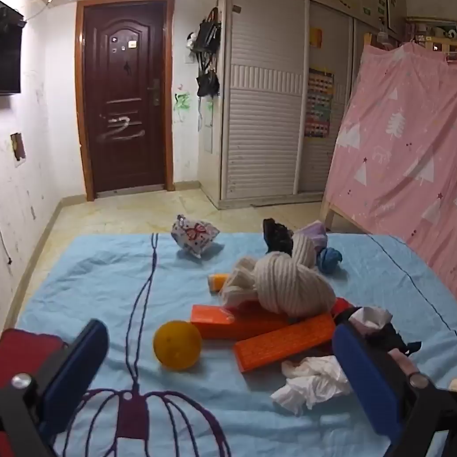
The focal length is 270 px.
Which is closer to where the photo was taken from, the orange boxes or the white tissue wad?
the white tissue wad

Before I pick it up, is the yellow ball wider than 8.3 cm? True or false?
false

